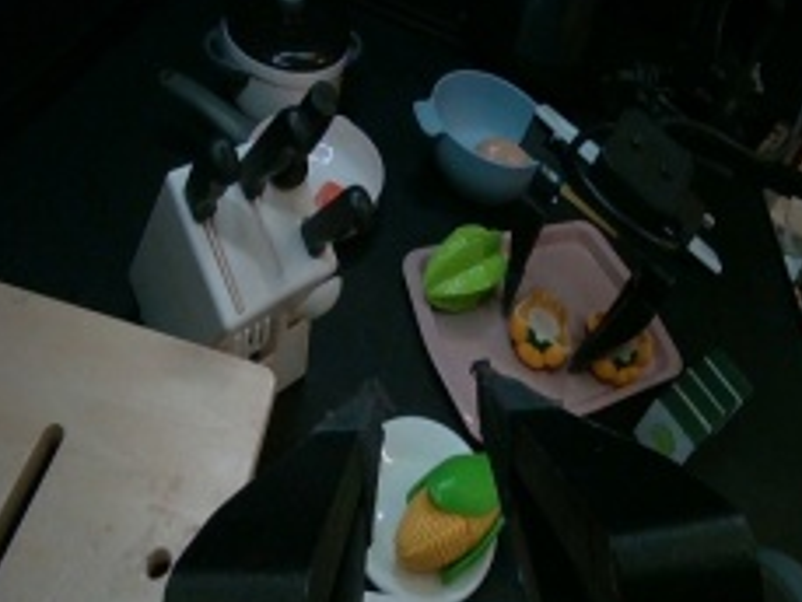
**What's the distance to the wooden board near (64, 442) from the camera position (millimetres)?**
203 mm

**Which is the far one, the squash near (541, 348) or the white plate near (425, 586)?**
the squash

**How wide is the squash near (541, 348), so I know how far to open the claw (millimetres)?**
45 mm

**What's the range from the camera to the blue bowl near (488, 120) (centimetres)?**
54.7 cm

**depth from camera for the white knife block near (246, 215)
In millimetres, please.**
266 mm

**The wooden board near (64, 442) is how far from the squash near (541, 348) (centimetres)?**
29.5 cm

